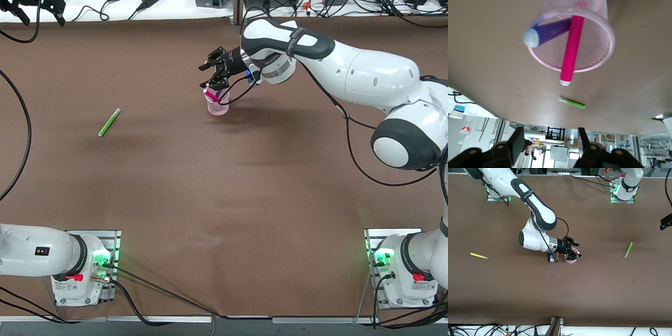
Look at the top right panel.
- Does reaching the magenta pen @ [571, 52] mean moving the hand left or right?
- Right.
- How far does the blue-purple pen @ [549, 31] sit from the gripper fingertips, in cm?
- That's about 11.5 centimeters.
